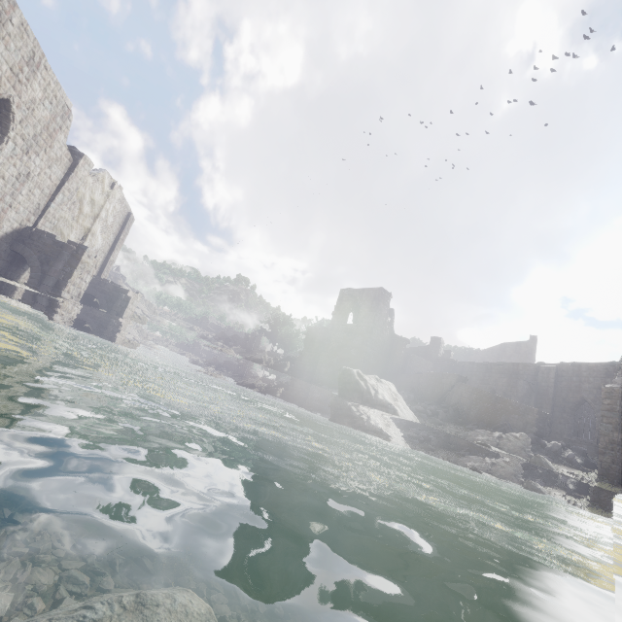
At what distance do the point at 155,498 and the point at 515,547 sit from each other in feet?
25.0

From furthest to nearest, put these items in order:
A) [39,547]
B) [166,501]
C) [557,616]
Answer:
[557,616] → [166,501] → [39,547]

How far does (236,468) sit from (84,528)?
3167mm

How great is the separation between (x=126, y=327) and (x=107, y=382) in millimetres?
23404

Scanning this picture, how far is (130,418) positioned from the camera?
18.4 feet

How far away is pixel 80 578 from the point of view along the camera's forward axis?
192 centimetres

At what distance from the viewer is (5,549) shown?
1.90 meters

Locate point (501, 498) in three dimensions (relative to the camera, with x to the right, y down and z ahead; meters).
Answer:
(5.73, 5.64, 9.38)

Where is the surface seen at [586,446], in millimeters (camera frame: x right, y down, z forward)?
(19781, 9734, 22328)

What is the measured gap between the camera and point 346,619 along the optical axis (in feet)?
8.72

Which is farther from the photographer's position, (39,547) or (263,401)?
(263,401)

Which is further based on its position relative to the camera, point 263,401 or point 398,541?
point 263,401

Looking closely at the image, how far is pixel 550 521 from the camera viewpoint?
8.18 metres

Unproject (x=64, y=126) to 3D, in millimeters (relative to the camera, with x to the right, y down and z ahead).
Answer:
(-13492, -10086, 17031)

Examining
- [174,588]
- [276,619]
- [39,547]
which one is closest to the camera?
[174,588]

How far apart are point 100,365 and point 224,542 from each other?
198 inches

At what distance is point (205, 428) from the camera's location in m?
7.46

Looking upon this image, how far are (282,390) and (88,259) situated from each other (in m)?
14.1

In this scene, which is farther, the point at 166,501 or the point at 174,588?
the point at 166,501

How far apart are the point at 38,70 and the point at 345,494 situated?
21.5 meters

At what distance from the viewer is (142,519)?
2857 mm

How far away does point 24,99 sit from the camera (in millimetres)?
14242

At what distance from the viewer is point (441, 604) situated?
3553mm
